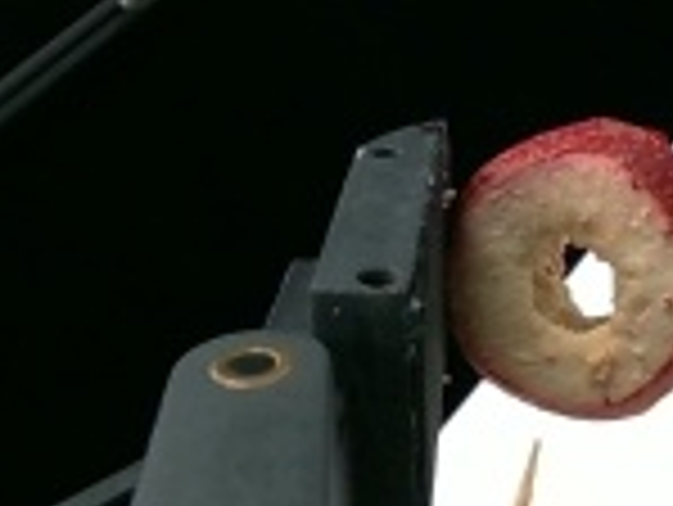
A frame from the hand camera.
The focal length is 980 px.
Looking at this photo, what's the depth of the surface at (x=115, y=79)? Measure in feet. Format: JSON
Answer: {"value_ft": 4.6}
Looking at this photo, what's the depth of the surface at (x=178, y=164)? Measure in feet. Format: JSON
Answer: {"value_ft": 4.7}
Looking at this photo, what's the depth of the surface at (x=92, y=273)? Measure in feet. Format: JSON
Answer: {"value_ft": 4.5}
